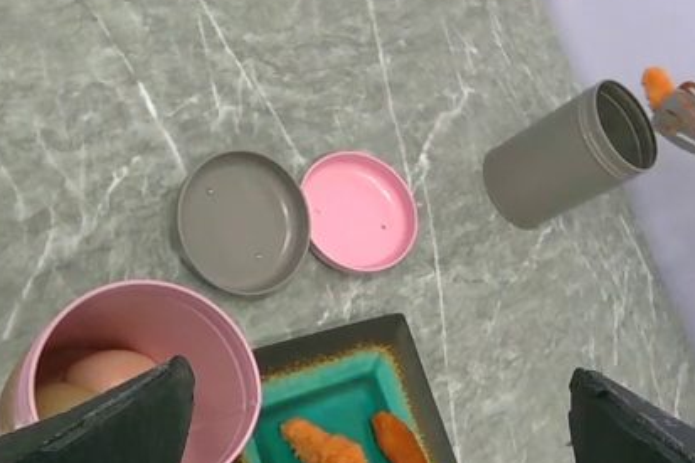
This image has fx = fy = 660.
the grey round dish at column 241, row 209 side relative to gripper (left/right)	left
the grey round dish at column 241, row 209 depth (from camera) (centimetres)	52
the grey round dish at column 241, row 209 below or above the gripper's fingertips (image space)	above
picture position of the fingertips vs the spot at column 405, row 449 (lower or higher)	higher
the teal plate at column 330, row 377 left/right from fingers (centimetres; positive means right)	-6
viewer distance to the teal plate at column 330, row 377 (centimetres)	53
